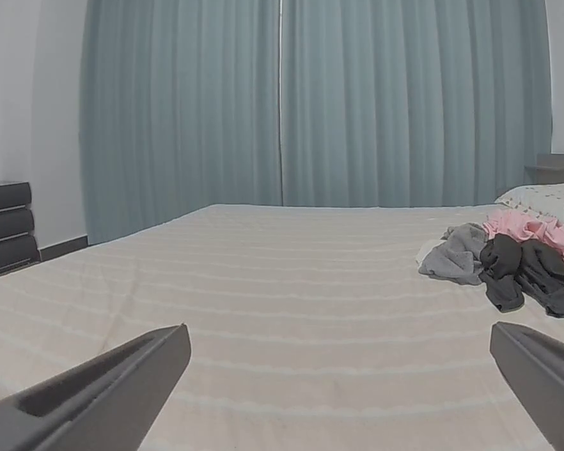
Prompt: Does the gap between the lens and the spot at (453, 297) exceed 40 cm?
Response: yes

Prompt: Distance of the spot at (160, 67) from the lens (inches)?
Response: approx. 82.1 in

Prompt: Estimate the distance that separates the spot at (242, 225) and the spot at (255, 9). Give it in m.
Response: approx. 1.435 m

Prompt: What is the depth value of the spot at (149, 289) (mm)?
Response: approx. 721 mm

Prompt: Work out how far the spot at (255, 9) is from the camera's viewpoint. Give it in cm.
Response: approx. 183.1 cm

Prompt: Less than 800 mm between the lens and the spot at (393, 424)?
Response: yes

